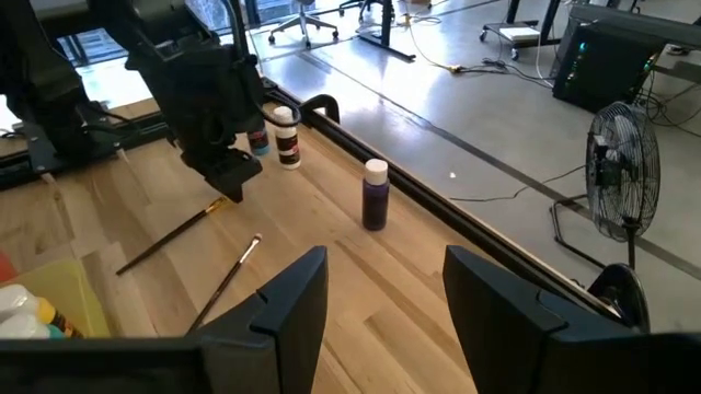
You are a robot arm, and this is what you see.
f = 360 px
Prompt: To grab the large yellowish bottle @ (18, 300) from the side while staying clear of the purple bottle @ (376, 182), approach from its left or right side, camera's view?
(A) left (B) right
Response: (A)

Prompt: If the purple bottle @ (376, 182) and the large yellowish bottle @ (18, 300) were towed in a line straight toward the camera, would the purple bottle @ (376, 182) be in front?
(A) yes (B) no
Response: (B)

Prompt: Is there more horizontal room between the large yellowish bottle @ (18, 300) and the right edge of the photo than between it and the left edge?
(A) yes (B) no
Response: (A)

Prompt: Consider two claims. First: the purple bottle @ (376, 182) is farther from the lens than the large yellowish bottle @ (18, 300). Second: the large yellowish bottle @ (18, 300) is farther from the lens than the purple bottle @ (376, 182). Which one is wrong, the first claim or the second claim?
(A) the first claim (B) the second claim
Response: (B)

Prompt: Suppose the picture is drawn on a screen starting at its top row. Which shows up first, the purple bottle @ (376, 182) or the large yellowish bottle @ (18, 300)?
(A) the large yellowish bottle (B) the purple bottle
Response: (B)

